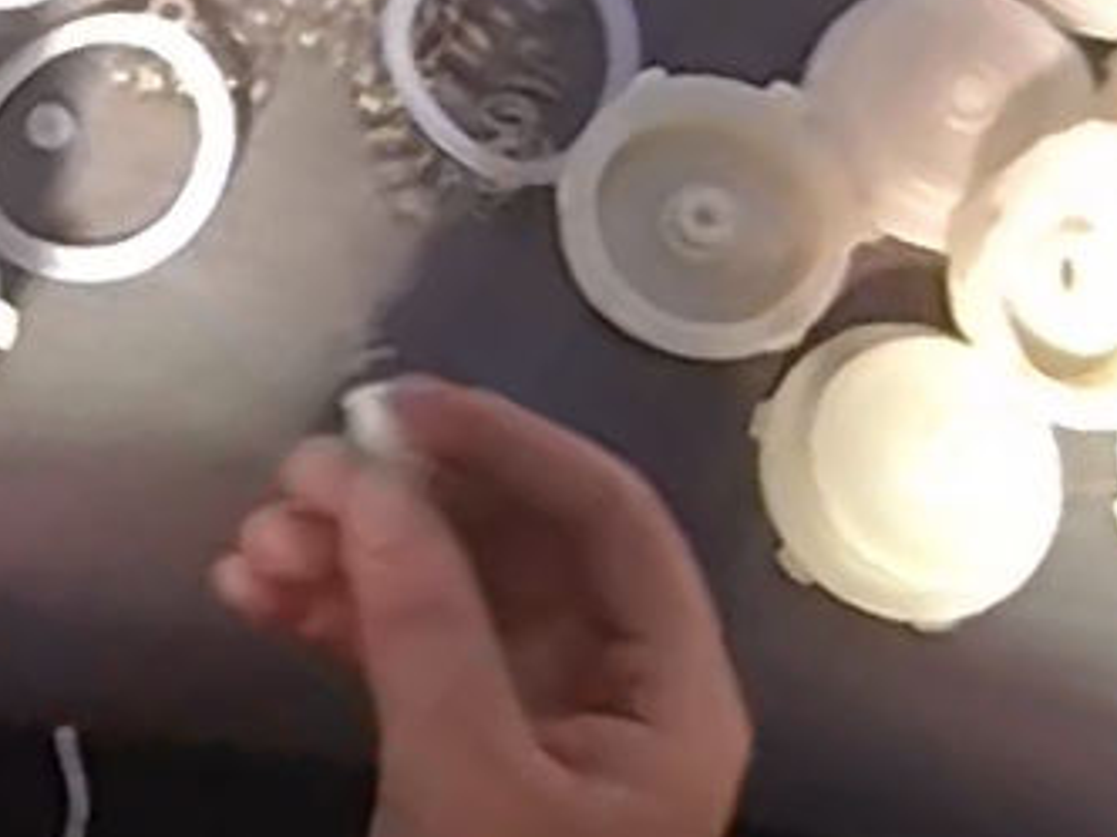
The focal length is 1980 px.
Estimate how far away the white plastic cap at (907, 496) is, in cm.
36.3
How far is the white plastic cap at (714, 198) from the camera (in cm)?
37.4
